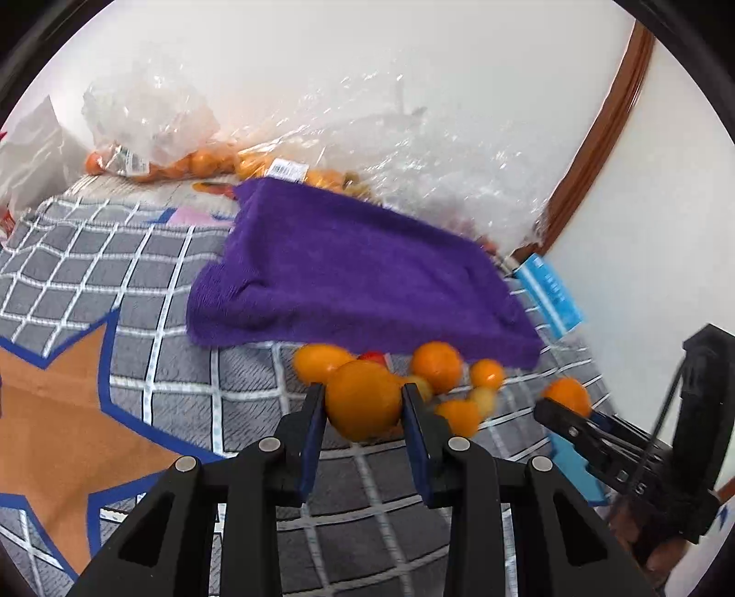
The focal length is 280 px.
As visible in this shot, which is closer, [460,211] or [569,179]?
[460,211]

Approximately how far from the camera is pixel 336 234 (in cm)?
31.2

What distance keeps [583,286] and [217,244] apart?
74.6 cm

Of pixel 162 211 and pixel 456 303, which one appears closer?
pixel 162 211

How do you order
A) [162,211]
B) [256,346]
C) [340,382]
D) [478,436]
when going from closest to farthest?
[340,382], [256,346], [478,436], [162,211]

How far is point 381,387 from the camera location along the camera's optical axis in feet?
0.335

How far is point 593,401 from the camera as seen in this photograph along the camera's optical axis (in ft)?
1.028

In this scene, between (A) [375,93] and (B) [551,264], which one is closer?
(A) [375,93]

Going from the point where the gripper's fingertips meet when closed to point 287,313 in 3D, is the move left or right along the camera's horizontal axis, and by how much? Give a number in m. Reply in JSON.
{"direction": "left", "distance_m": 0.046}

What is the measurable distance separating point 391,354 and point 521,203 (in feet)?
1.611

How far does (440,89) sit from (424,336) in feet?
1.484

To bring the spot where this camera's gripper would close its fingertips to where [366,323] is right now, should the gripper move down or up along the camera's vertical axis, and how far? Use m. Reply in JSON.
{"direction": "up", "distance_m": 0.032}

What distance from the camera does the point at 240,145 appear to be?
1.069ft

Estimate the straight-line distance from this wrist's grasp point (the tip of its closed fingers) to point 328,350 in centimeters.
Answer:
4.5

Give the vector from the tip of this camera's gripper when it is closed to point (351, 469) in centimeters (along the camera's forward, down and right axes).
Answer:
(1.3, 5.0, -0.6)

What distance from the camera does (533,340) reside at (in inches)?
10.71

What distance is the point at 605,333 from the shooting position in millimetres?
475

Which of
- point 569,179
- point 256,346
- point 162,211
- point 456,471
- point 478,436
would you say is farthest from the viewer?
point 569,179

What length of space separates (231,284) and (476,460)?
14.8 centimetres

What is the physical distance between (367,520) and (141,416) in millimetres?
132

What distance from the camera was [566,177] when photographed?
529 millimetres

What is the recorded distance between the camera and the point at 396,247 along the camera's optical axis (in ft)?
1.144

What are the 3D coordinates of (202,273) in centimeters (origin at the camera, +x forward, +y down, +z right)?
(14.5, -2.7, -9.4)

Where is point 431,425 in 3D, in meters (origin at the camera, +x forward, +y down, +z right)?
(0.086, 0.034, 0.022)

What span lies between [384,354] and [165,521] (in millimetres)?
187

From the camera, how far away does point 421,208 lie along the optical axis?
15.50 inches

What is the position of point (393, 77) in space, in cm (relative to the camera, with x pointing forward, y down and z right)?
(26.9, -31.8, 4.1)
